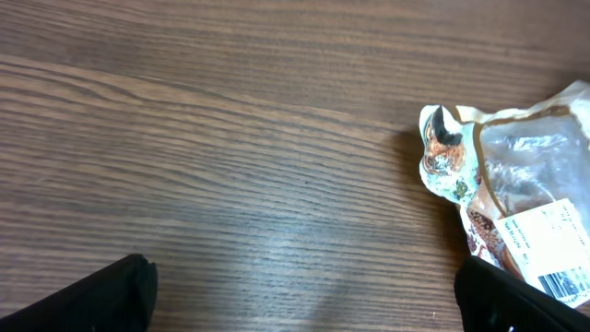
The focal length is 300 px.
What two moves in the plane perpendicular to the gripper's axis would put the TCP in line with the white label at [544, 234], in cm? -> 13.3 cm to the right and 2.9 cm down
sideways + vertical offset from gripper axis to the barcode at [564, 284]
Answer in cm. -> 13.4 cm to the right and 4.5 cm down
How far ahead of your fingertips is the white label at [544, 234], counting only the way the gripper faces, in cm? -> 5.6 cm
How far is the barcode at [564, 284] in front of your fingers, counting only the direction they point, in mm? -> 37 mm
